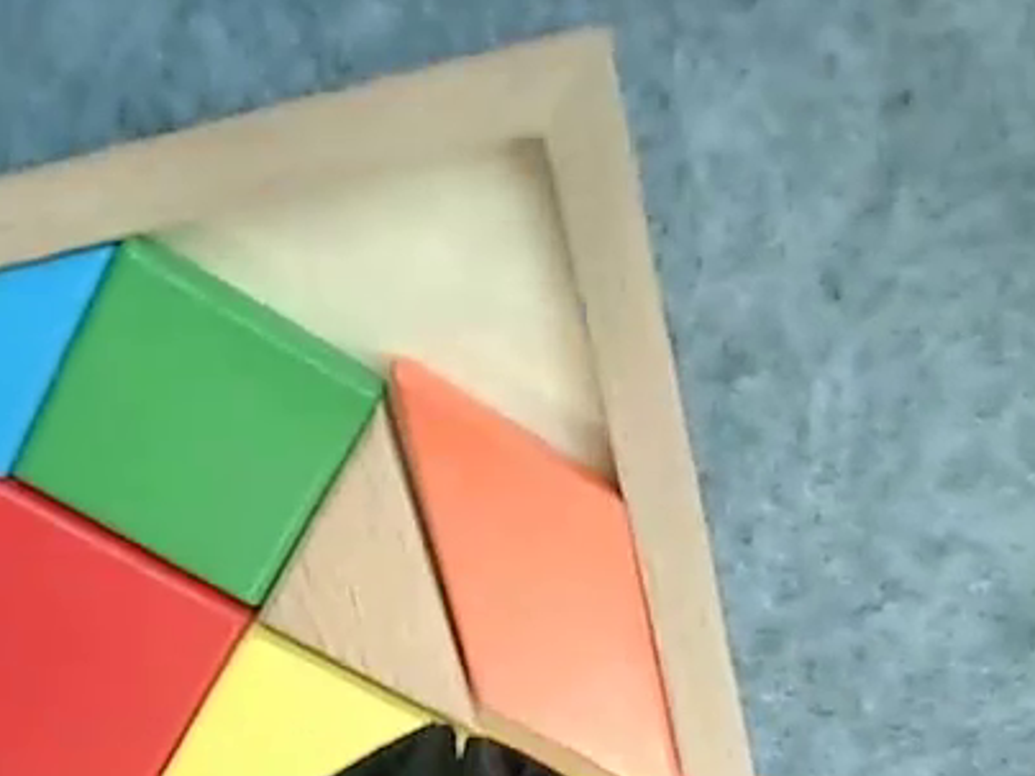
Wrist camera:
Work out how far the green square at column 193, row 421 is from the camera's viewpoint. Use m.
Roughly 0.145 m.
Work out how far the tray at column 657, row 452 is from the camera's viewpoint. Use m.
Roughly 0.149 m.
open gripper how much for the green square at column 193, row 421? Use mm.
Roughly 36 mm.
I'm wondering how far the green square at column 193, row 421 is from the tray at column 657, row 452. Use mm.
Roughly 59 mm.
